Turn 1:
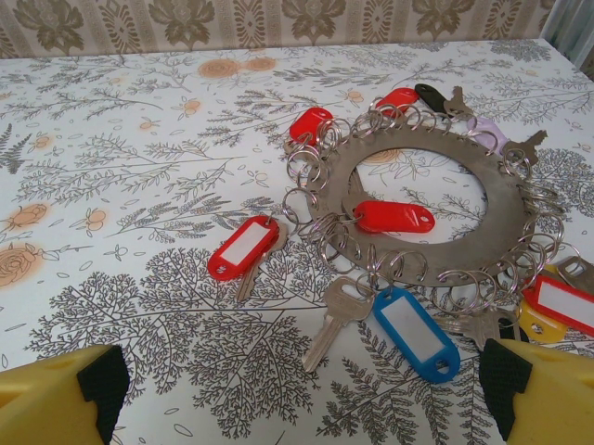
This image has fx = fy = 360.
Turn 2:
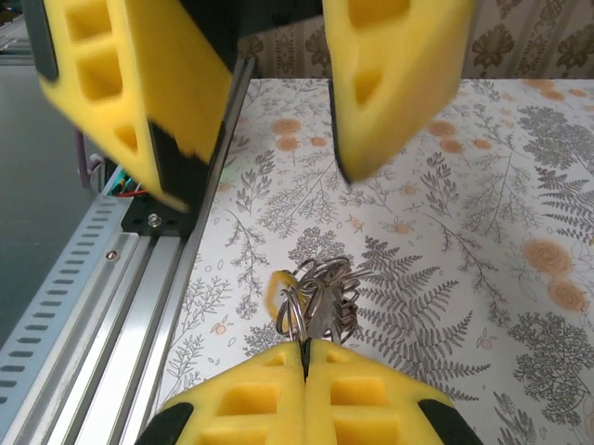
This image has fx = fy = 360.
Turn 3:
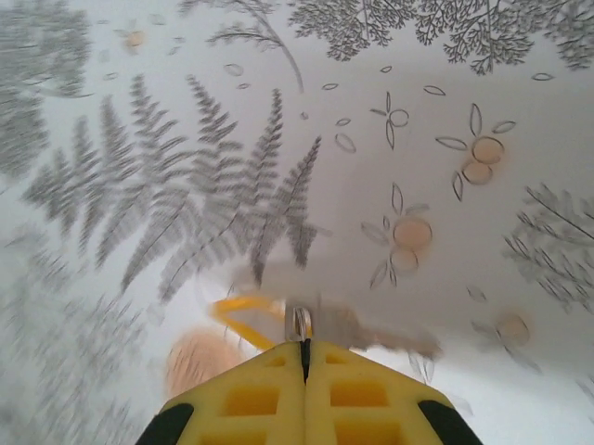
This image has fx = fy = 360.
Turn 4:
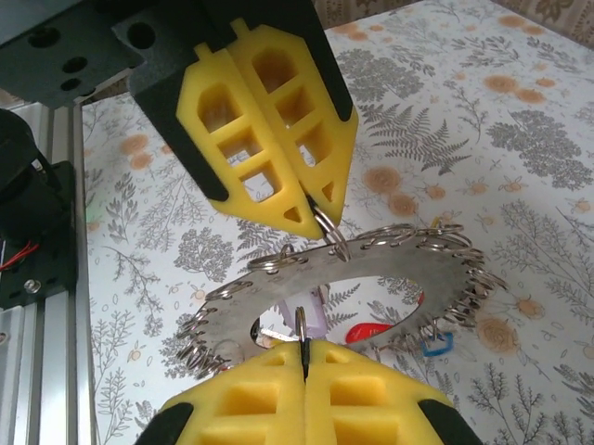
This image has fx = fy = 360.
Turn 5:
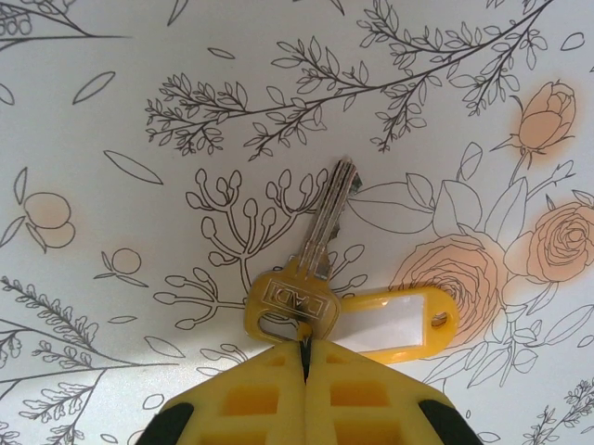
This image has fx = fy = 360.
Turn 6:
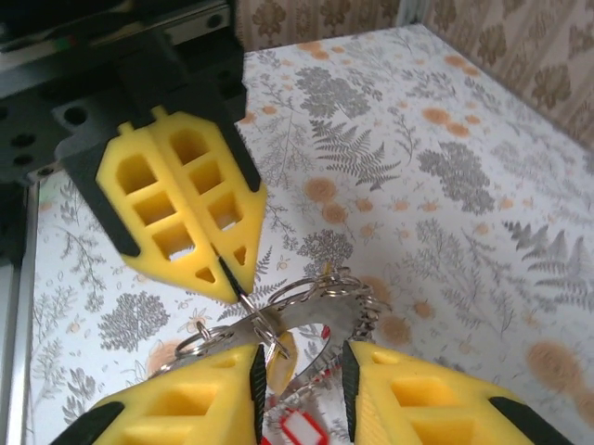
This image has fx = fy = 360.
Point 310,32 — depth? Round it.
75 cm, roughly.
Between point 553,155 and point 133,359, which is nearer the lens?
That would be point 133,359.
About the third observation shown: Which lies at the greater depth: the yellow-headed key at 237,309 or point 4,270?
I'd go with point 4,270.
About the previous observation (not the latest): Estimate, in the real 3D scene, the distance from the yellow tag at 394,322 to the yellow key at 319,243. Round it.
Close to 4 cm.
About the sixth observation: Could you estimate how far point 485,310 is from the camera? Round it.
The depth is 35 cm.
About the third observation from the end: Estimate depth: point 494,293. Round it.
Looks like 30 cm.
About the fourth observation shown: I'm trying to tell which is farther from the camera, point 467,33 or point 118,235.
It would be point 467,33.
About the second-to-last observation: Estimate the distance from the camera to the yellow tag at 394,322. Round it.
Roughly 11 cm from the viewpoint.
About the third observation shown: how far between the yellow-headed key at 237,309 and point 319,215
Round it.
Roughly 5 cm in a straight line.
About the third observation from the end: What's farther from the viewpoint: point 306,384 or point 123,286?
Point 123,286 lies farther out.
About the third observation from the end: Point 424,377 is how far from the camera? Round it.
It's 27 cm away.
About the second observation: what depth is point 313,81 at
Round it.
The camera is 57 cm from point 313,81.
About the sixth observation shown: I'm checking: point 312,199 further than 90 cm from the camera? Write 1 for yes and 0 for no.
0
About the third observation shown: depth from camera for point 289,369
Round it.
About 7 cm.
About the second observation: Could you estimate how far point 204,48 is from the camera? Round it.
10 cm.
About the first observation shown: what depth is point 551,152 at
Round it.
About 26 cm from the camera.
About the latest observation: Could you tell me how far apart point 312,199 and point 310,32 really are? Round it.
approx 48 cm
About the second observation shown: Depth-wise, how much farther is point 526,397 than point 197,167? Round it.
Point 526,397 is 15 cm farther back.
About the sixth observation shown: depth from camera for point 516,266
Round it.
Maybe 38 cm.
